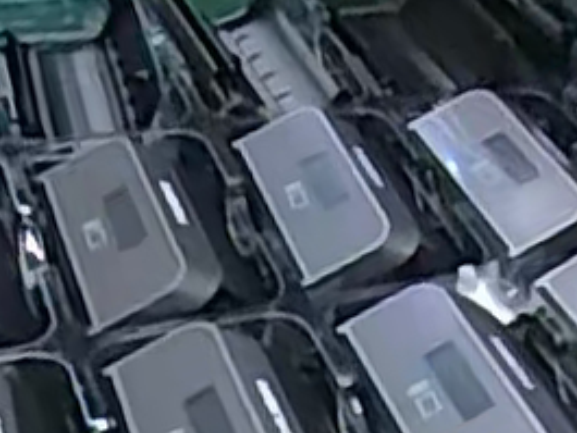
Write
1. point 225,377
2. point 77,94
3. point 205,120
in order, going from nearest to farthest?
1. point 225,377
2. point 205,120
3. point 77,94

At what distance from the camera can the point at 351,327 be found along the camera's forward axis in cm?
36.0

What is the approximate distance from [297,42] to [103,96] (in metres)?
0.068

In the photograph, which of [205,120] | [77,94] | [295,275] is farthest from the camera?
[77,94]

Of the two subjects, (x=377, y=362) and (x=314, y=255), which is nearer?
(x=377, y=362)

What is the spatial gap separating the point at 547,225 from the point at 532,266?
13mm

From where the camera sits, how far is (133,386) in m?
0.338

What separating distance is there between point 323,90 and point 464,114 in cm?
5.4

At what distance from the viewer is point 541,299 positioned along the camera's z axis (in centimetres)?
38.1

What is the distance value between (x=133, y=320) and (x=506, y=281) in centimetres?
10.6

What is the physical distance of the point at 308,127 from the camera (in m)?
0.426

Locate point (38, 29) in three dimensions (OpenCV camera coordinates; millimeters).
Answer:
(-88, -67, 516)

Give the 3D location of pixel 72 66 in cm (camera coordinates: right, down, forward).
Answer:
(-7.3, -5.2, 49.8)

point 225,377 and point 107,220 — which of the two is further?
point 107,220

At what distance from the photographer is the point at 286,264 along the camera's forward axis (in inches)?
15.32

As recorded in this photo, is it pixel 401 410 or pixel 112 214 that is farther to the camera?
pixel 112 214

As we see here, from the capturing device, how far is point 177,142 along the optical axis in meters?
0.439

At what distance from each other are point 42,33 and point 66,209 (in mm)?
139

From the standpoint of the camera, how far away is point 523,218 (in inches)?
15.85

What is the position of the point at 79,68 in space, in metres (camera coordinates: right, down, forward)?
(-0.071, -0.051, 0.496)

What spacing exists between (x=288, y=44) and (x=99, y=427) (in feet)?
0.677

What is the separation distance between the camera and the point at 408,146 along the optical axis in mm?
446

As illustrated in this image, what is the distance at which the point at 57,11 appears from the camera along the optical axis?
1.697ft
